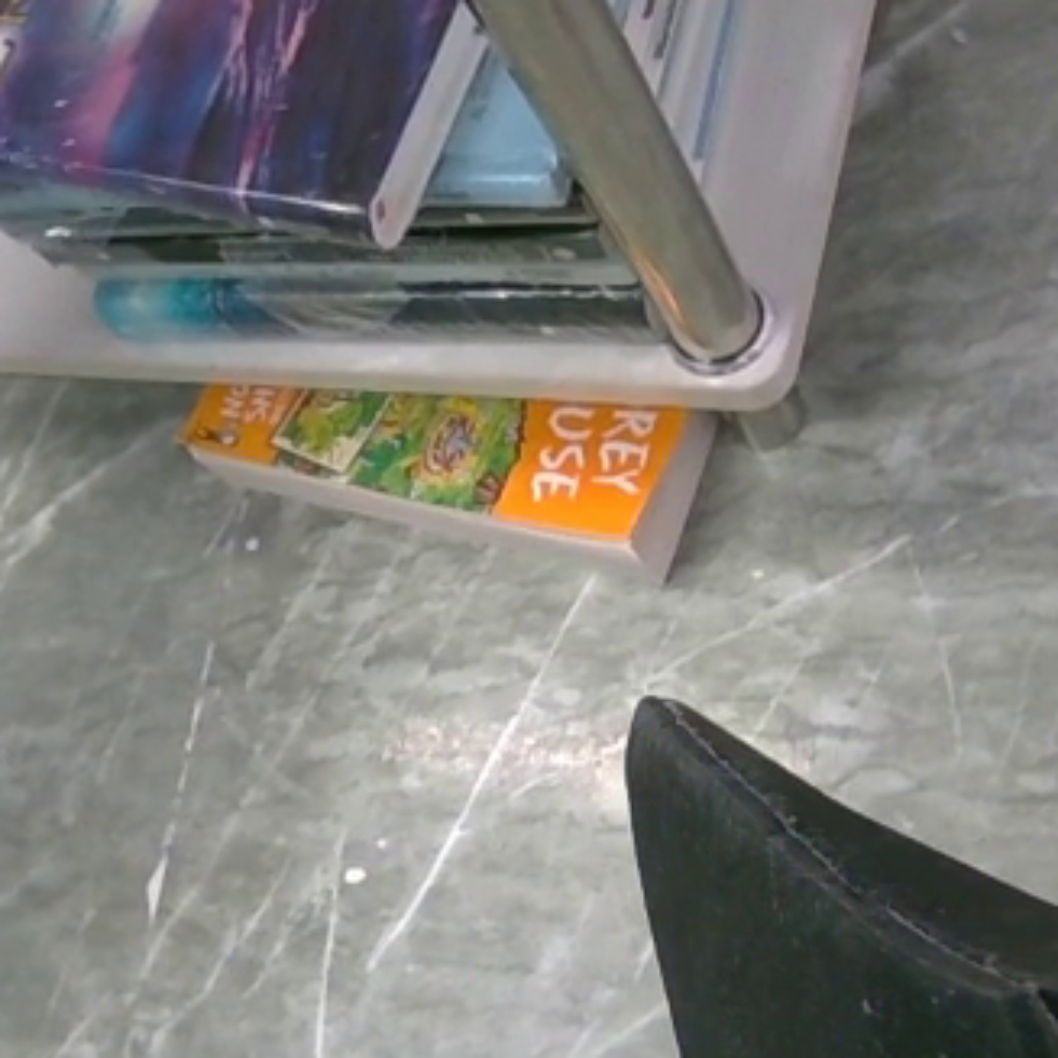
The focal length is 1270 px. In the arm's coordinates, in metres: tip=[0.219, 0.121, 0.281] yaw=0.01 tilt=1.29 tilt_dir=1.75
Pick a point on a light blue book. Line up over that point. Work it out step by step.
Light blue book: pixel (503, 160)
Where the gripper would land: (817, 929)
Offset right in the picture ≈ -0.018 m
Offset up in the picture ≈ 0.170 m
Picture right, in the arm's axes = (cos(yaw), sin(yaw)) = (cos(0.01), sin(0.01)) = (1.000, 0.010)
Picture up, in the arm's axes = (-sin(yaw), cos(yaw)) = (-0.010, 1.000)
Move = offset right × picture right + offset up × picture up = -0.018 × (1.000, 0.010) + 0.170 × (-0.010, 1.000) = (-0.020, 0.170) m
Target = tip + move = (0.219, 0.121) + (-0.020, 0.170) = (0.199, 0.291) m
Length of the move = √((-0.020)² + 0.170²) = 0.171 m
Lined up to begin with (within 0.02 m)? 0.171 ≥ 0.02, so no
